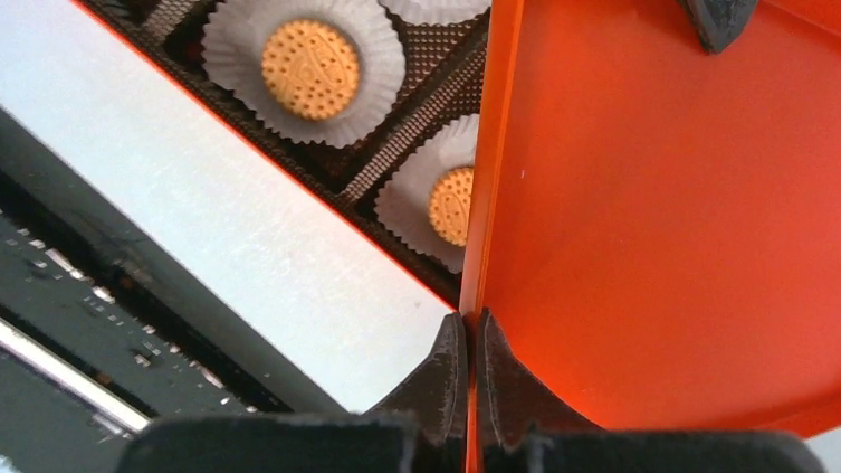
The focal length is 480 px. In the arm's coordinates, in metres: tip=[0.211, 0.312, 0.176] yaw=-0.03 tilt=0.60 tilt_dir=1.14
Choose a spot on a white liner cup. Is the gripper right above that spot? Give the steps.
White liner cup: pixel (229, 50)
Where the gripper would land: (407, 214)
Error right in the picture ~ -0.083 m
Error up in the picture ~ 0.088 m
Picture right, in the arm's axes = (cos(yaw), sin(yaw)) = (cos(-0.03), sin(-0.03)) = (1.000, -0.030)
Picture up, in the arm's axes = (-sin(yaw), cos(yaw)) = (0.030, 1.000)
Move = error right * picture right + error up * picture up = -0.083 * (1.000, -0.030) + 0.088 * (0.030, 1.000) = (-0.080, 0.090) m
New position = tip + move = (0.211, 0.312) + (-0.080, 0.090) = (0.131, 0.402) m
Length of the move = sqrt((-0.080)**2 + 0.090**2) = 0.120 m
Lined up (within 0.02 m)? 0.120 >= 0.02, so no
